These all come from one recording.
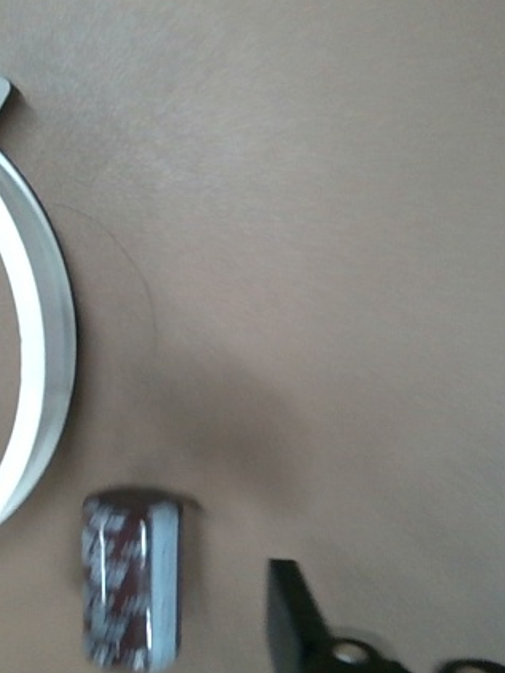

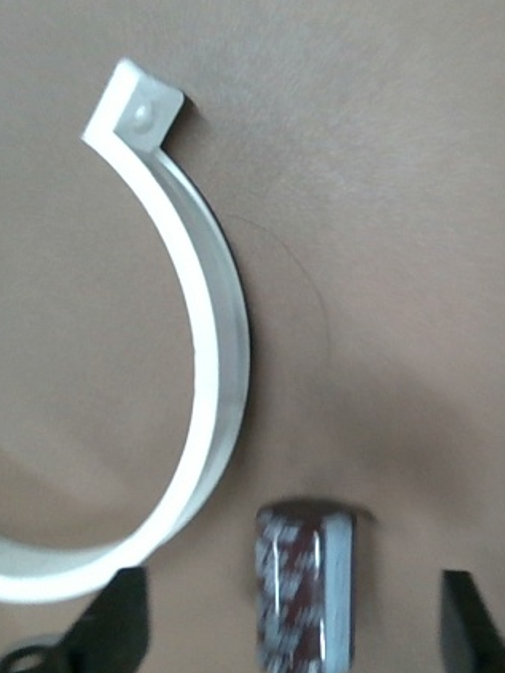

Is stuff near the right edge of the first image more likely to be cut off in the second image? yes
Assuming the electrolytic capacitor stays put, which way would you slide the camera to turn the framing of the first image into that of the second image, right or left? left
